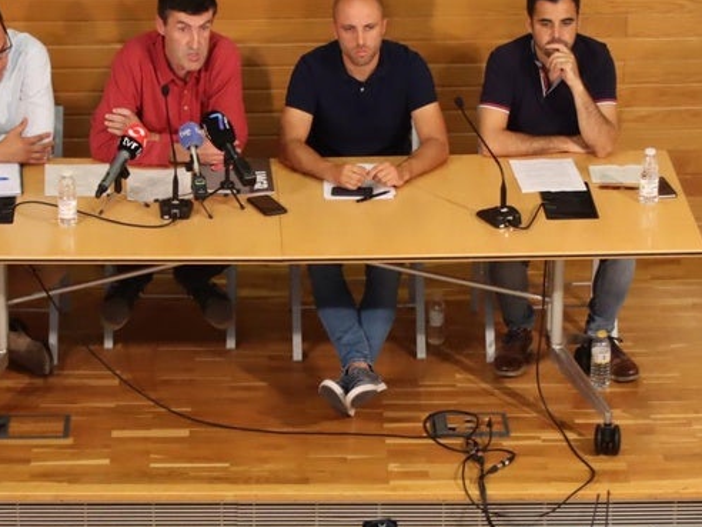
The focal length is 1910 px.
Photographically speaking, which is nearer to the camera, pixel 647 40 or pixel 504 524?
pixel 504 524

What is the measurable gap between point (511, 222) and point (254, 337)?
135 centimetres

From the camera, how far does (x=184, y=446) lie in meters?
6.27

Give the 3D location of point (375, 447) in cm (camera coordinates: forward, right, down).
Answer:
(627, 8, 61)

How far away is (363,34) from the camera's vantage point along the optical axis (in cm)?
652

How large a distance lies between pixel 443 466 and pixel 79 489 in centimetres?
117

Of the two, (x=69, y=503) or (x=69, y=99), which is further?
(x=69, y=99)

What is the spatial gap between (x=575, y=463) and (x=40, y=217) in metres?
1.90

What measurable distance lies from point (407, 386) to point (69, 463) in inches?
48.8

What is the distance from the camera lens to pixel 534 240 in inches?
237

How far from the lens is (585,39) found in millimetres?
6763

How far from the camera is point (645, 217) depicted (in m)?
6.17

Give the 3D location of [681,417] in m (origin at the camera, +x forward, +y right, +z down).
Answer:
(6.48, 1.11, 0.52)

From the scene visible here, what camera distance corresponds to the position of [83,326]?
7.06m

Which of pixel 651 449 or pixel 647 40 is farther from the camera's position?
pixel 647 40

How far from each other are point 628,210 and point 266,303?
1.68m

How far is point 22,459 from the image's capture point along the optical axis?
6177mm

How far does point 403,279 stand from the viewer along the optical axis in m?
7.43

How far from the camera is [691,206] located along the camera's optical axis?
774 centimetres

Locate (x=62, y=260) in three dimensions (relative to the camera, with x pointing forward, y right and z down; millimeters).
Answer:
(5854, -889, -9)

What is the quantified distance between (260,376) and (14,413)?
0.88 meters
